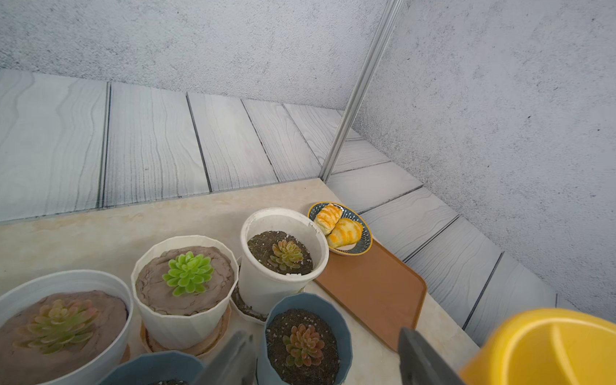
Please determine how far apart the reddish succulent near (303,346) and the pale pot near (44,329) are.
[1] 29.7 cm
[2] 49.1 cm
Answer: [1]
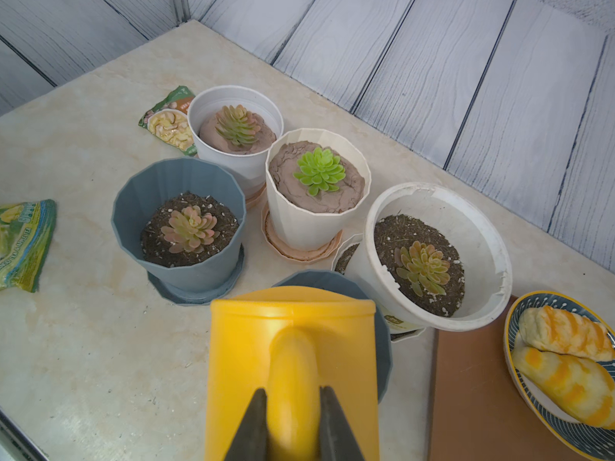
Please determine how far apart point (130,289) and point (443,65) are.
[1] 61.1 cm
[2] 94.2 cm
Answer: [1]
